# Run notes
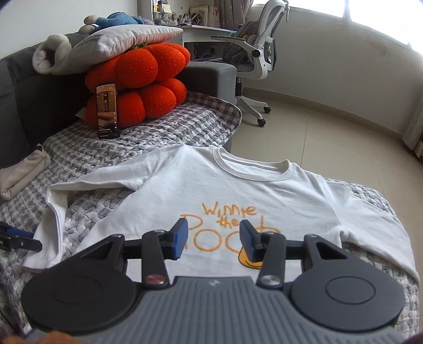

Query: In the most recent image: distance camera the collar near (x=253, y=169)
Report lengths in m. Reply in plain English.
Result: Approximately 0.360 m.
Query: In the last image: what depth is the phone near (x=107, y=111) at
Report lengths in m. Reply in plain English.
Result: That's 0.478 m.
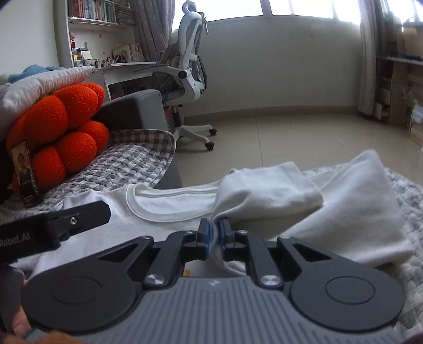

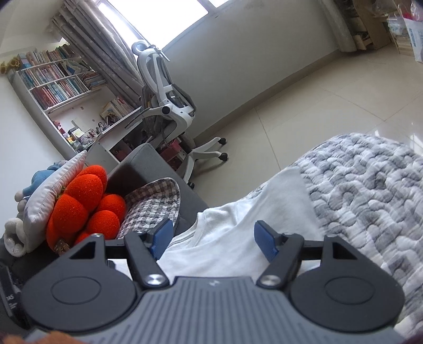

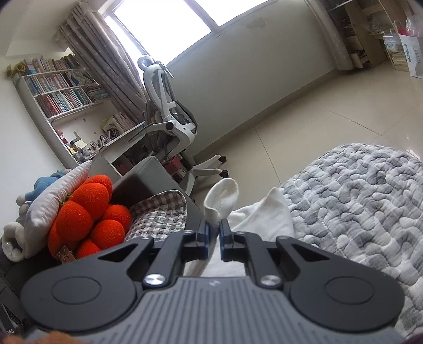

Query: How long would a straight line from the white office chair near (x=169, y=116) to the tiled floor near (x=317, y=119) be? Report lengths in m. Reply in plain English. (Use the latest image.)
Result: Roughly 1.055 m.
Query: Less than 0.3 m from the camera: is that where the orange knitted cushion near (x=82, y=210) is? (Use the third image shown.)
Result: No.
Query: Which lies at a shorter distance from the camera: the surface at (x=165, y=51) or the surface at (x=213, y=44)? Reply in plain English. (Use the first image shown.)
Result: The surface at (x=165, y=51), by the look of it.
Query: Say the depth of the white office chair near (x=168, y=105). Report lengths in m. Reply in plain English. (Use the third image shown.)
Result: Somewhere near 1.163 m.
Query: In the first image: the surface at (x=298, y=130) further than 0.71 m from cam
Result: Yes.
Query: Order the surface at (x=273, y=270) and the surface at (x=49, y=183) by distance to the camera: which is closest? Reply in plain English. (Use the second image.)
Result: I'd say the surface at (x=273, y=270).
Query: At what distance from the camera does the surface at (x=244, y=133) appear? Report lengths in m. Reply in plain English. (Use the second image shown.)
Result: Maybe 1.870 m.
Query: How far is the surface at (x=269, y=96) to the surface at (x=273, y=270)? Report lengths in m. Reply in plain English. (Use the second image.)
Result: Close to 2.049 m.
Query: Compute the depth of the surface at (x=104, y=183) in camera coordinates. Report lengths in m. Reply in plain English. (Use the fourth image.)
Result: Approximately 0.627 m.
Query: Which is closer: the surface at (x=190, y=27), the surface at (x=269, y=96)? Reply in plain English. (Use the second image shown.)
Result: The surface at (x=190, y=27) sits closer.
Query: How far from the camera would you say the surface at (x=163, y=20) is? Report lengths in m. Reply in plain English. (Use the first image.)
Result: Looks like 1.067 m.
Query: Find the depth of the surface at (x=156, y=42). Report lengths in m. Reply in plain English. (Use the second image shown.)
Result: 1.574 m from the camera.
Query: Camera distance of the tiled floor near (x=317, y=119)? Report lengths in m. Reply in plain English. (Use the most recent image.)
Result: About 1.250 m from the camera.
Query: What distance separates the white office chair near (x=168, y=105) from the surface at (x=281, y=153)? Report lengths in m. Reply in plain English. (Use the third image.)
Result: ~0.740 m
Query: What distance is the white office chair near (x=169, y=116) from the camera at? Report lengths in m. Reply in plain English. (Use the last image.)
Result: I'd say 1.254 m.
